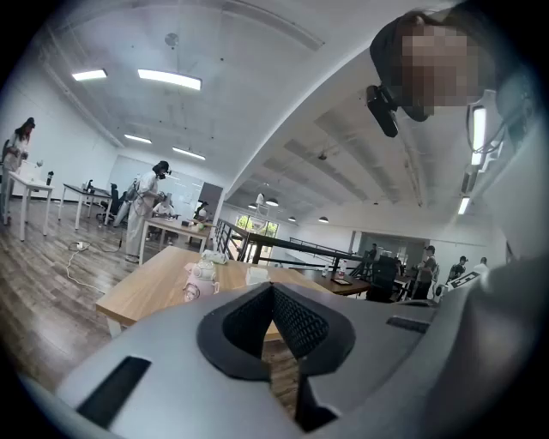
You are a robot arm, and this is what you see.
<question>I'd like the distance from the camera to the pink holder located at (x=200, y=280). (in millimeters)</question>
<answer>348</answer>
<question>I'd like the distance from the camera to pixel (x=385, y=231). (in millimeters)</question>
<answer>4280</answer>
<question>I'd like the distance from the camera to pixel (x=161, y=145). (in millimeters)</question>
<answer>3712</answer>
